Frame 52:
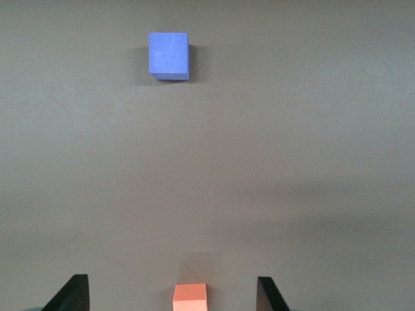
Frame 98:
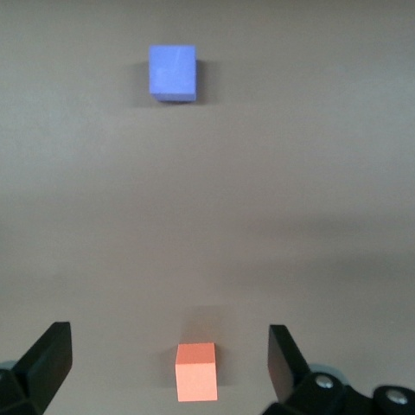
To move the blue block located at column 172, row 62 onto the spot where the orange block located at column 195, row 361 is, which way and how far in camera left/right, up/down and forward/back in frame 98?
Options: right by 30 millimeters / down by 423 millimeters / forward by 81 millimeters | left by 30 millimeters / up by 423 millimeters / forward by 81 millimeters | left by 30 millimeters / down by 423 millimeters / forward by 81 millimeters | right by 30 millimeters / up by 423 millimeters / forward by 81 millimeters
right by 30 millimeters / down by 423 millimeters / forward by 81 millimeters
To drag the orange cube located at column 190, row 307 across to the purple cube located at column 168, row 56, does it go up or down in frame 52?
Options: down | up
up
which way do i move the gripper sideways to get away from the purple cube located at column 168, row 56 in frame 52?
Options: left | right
right
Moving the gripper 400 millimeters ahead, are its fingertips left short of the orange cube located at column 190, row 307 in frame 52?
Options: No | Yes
No
